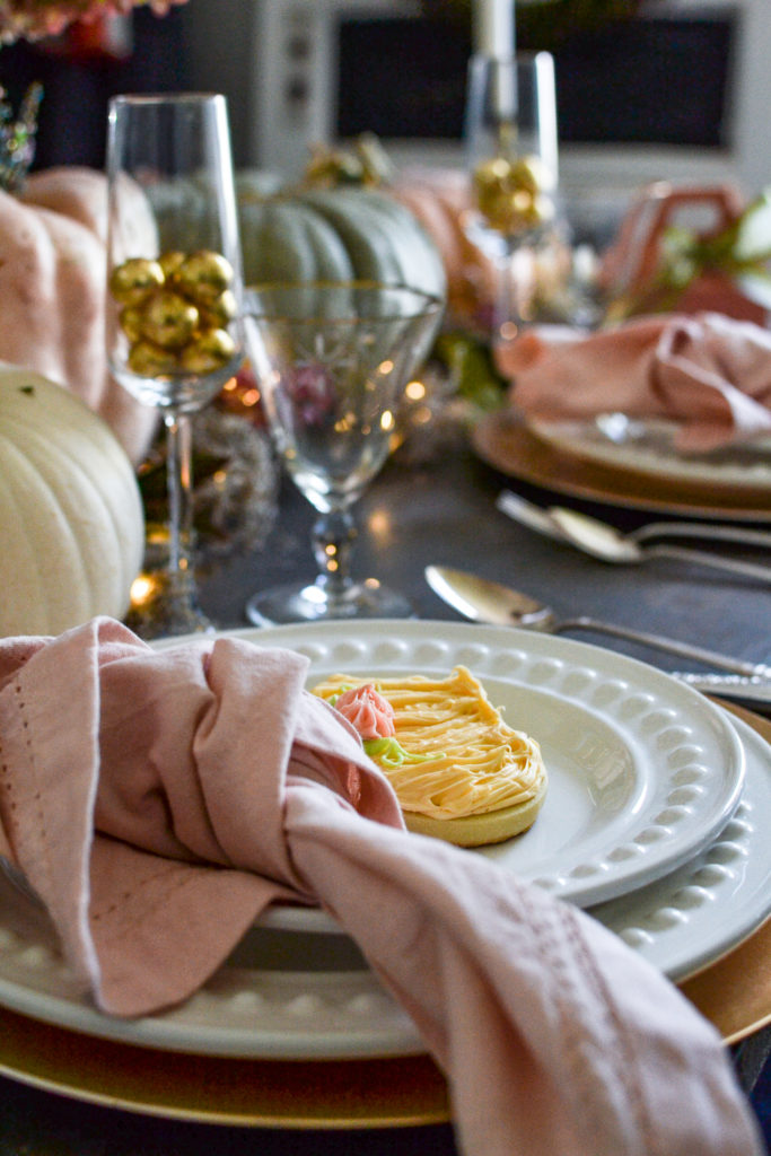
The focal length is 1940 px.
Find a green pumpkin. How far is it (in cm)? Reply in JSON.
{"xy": [334, 237], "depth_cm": 113.5}
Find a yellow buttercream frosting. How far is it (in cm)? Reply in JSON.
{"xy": [452, 747], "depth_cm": 61.2}
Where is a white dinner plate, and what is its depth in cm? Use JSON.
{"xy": [587, 742], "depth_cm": 64.9}
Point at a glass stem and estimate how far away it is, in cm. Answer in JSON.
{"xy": [180, 497], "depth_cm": 79.9}
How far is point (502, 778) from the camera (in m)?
0.60
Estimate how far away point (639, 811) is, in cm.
59.3
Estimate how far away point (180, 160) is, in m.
0.77
